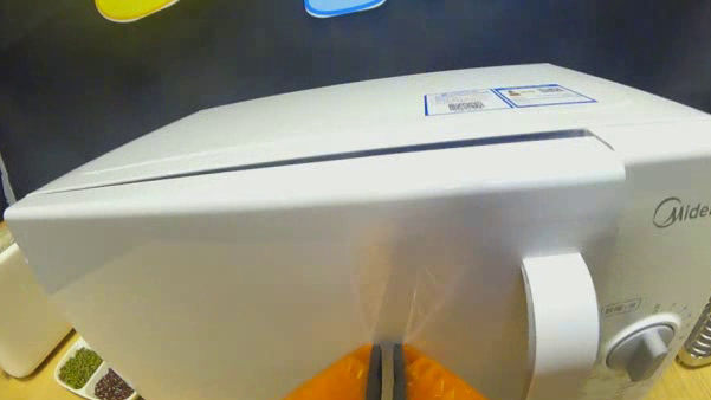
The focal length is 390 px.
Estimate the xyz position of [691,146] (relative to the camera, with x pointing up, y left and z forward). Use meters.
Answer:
(0.020, -0.106, 0.088)

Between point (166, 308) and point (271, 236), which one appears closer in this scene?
point (271, 236)

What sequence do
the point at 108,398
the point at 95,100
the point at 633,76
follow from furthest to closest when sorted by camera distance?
the point at 95,100, the point at 633,76, the point at 108,398

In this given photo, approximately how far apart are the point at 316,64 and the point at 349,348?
1.452 feet

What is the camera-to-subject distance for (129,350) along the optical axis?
200 millimetres

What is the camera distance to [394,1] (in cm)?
43.1

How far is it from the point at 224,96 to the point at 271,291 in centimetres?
47.2

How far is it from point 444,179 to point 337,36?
17.19 inches

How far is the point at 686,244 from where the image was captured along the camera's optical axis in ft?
0.338

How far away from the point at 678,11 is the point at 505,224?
54.5 cm

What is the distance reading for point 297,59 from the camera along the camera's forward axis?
0.491 meters

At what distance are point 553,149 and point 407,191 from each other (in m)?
0.049

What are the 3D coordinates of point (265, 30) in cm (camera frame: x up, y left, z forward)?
(26.6, 13.0, 47.8)

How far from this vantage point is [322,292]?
5.18 inches

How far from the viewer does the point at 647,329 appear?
125mm

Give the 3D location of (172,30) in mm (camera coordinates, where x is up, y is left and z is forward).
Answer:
(291, 287, 490)

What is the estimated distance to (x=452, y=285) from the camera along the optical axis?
12.2 cm

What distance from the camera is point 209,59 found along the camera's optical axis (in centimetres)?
50.6

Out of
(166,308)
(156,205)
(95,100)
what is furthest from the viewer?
(95,100)

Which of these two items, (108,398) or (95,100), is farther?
(95,100)

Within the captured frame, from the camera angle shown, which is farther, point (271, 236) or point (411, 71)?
point (411, 71)

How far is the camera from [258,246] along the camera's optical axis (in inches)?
4.92

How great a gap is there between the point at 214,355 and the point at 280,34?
1.517 feet
